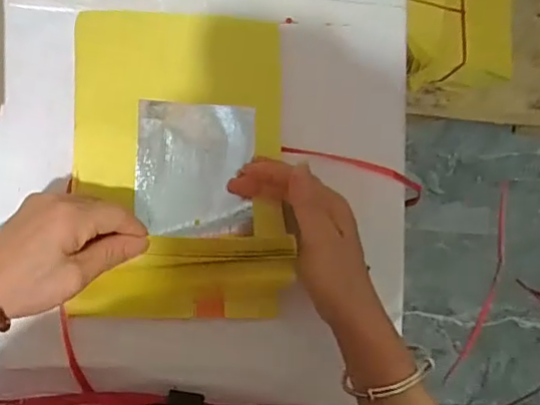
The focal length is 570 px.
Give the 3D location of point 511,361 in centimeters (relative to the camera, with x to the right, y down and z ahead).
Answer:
(59.7, 39.8, 156.1)

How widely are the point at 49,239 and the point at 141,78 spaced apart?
0.510 feet

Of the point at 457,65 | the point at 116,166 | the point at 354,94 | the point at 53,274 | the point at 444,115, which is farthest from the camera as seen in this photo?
the point at 444,115

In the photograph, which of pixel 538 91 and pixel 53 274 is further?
pixel 538 91

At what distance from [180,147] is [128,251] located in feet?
0.33

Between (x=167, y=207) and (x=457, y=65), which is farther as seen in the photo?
(x=457, y=65)

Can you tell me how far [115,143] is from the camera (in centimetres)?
40.8

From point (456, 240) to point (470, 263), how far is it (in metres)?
0.07

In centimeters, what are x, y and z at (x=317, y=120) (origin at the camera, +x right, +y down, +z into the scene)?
(3.6, -6.6, 46.5)

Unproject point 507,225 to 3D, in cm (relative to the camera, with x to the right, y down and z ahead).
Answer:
(59.7, 5.5, 156.5)

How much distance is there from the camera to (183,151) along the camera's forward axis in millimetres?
422

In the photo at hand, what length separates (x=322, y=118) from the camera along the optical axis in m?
0.47

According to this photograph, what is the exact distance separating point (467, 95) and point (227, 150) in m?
1.06

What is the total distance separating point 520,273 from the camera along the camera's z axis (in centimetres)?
158.0

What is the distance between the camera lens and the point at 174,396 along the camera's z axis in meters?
0.40

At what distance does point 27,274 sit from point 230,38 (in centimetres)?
23.7

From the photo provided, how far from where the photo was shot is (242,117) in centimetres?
43.5

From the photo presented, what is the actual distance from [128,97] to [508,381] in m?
1.44

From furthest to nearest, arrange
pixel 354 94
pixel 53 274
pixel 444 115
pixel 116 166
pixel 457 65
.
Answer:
pixel 444 115 → pixel 457 65 → pixel 354 94 → pixel 116 166 → pixel 53 274

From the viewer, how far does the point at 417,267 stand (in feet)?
4.90

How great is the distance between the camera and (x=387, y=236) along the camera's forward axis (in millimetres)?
476

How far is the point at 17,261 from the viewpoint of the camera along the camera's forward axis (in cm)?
30.7

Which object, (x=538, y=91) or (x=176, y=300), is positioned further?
(x=538, y=91)
